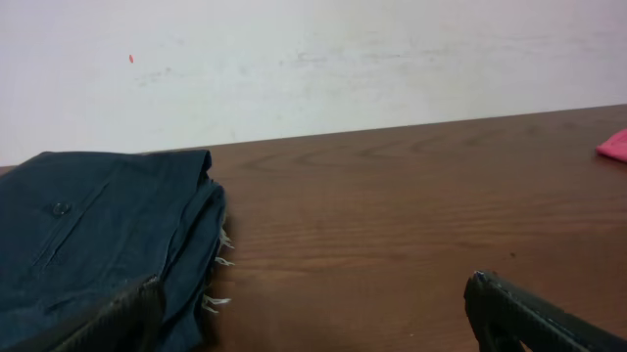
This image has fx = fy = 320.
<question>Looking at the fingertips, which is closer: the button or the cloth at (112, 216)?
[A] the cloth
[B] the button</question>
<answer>A</answer>
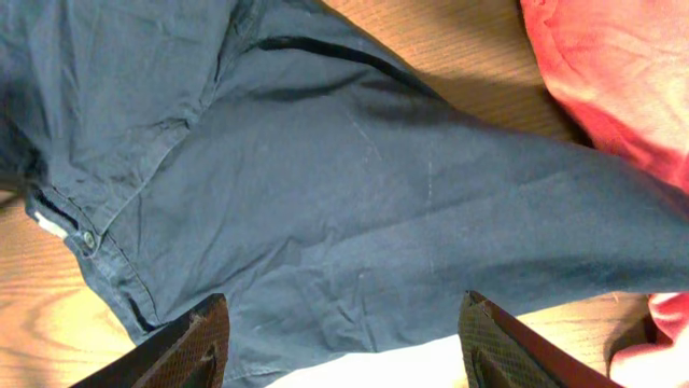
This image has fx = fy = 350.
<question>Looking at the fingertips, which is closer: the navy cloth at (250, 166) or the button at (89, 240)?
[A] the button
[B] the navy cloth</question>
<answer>B</answer>
